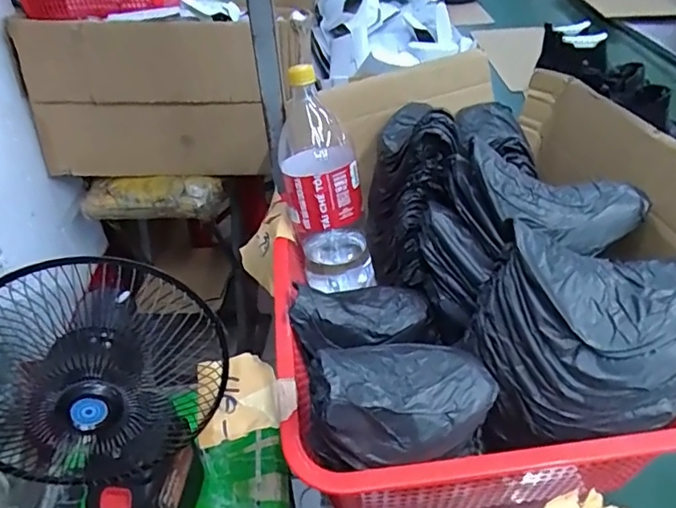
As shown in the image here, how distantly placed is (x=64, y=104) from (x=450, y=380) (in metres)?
1.054

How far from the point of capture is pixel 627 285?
1.385ft

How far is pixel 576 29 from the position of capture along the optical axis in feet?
4.447

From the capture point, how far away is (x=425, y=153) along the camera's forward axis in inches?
22.26

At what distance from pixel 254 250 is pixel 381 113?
25.0 cm

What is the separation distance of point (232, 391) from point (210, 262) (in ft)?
3.599

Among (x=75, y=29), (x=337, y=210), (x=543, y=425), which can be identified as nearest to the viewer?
(x=543, y=425)

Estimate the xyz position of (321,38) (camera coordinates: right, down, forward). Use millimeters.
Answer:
(-42, -550, 1362)

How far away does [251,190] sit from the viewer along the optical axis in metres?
1.317

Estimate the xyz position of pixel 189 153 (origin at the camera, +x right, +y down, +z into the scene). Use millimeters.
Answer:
(-350, -237, 1248)

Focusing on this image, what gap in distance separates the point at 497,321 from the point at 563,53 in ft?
3.740

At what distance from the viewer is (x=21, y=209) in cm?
115.3

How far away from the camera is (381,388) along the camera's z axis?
404 millimetres

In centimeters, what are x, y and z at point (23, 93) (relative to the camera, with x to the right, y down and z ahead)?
(-65.9, -33.6, 111.4)

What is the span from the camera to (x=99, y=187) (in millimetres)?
1226

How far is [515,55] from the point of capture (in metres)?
1.695

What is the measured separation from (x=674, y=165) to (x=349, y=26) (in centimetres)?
101.2

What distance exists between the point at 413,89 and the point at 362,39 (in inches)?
26.38

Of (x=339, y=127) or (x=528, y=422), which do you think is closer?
(x=528, y=422)

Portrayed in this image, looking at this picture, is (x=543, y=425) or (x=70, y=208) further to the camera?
(x=70, y=208)

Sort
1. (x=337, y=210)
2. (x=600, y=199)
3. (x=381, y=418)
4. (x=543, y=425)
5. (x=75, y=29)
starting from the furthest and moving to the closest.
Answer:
(x=75, y=29)
(x=337, y=210)
(x=600, y=199)
(x=543, y=425)
(x=381, y=418)

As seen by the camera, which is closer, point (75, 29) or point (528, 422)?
point (528, 422)

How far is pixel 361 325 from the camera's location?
54.2 cm
